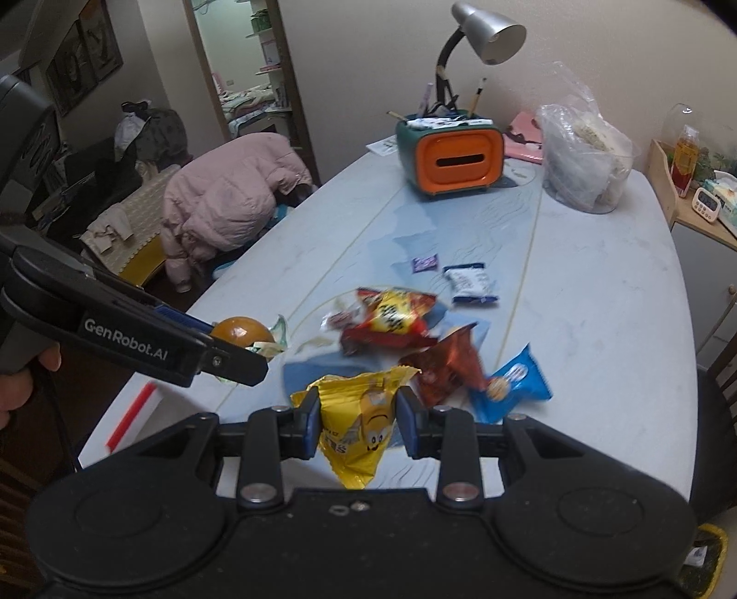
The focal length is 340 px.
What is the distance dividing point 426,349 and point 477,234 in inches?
10.95

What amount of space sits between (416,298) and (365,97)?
0.98m

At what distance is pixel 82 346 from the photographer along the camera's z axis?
0.278 feet

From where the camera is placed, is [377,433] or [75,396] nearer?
[377,433]

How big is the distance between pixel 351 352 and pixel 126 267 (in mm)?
1733

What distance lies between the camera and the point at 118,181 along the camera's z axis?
1507mm

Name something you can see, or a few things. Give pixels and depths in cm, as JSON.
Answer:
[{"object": "desk lamp", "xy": [484, 37], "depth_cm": 51.3}]

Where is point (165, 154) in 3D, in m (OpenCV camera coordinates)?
(-1.154, -0.934, 1.610)

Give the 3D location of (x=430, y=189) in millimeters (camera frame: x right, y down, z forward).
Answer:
(131, -242, 625)

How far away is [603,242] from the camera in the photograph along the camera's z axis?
0.51 metres

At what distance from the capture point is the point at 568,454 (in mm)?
69

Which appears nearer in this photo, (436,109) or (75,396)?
(436,109)

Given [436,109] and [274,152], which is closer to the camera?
[436,109]

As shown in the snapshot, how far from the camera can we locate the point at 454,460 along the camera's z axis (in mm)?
69

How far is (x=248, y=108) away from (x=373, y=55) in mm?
2796

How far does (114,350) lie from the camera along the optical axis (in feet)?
0.32

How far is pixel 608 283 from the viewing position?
1.461 ft

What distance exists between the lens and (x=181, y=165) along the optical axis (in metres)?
1.72
